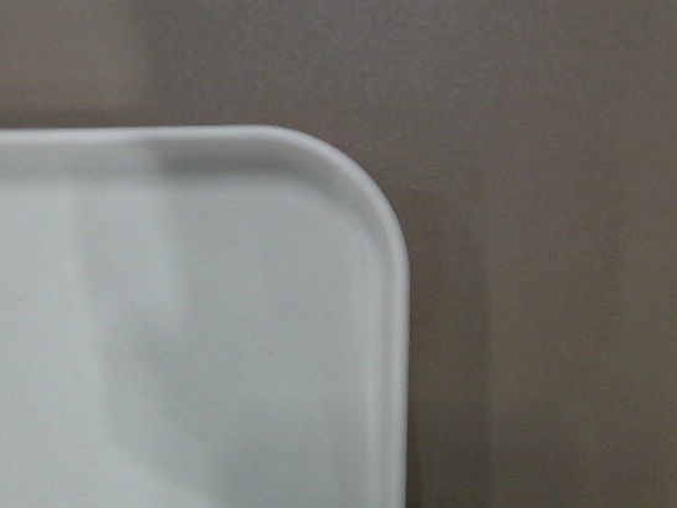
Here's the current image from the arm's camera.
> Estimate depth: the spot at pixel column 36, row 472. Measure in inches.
5.8 in.
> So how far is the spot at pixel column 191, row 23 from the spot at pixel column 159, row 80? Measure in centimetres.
1.5 cm.
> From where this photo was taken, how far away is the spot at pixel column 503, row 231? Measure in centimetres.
13.9 cm.
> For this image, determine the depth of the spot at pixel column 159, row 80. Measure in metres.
0.139 m.
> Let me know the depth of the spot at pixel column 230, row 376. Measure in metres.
0.144 m.
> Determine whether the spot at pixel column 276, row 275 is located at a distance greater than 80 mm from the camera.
Yes.
